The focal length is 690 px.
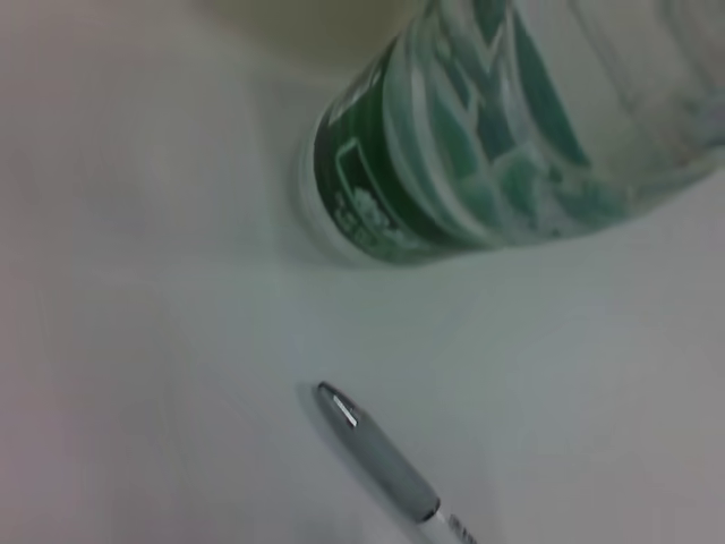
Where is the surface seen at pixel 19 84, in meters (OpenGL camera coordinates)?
(-0.097, 0.055, -0.201)

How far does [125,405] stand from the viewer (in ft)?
0.670

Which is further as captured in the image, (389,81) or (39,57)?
(39,57)

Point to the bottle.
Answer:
(476, 149)

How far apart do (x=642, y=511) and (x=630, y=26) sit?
0.216 m

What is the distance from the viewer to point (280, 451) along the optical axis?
21.8cm

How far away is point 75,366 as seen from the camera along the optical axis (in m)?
0.201

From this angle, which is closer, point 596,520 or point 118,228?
point 118,228

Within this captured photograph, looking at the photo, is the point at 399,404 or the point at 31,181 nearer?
the point at 31,181

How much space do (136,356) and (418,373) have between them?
9.2 centimetres

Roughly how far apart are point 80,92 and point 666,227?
8.58 inches

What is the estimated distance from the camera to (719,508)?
0.896 ft

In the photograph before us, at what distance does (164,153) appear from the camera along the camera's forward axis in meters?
0.213

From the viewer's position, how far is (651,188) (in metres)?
0.115

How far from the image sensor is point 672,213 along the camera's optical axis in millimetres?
276

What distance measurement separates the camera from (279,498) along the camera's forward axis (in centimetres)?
21.6

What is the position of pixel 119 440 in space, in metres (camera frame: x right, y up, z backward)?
(-0.069, -0.048, -0.203)

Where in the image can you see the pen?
(380, 459)

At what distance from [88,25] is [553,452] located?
0.209m
